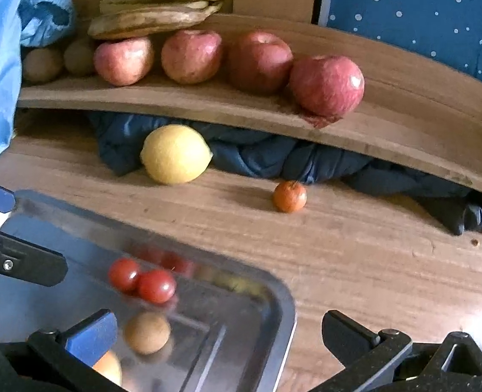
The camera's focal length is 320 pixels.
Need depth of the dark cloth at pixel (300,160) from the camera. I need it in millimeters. 307 millimeters.
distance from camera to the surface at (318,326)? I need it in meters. 0.210 meters.
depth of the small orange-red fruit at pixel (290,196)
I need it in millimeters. 277 millimeters.
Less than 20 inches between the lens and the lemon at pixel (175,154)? Yep.
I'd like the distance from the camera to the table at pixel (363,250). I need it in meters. 0.263 meters.
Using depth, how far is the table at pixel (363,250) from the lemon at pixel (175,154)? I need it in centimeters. 18.7 centimeters.
